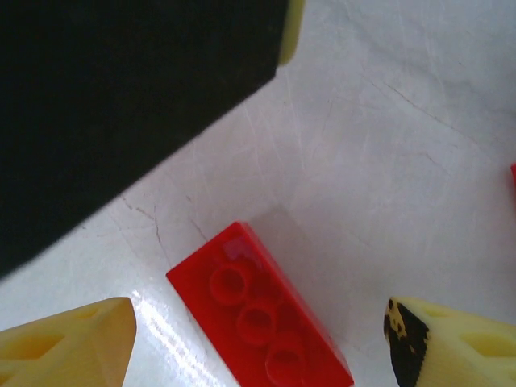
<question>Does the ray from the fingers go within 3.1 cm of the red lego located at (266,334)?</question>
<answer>Yep</answer>
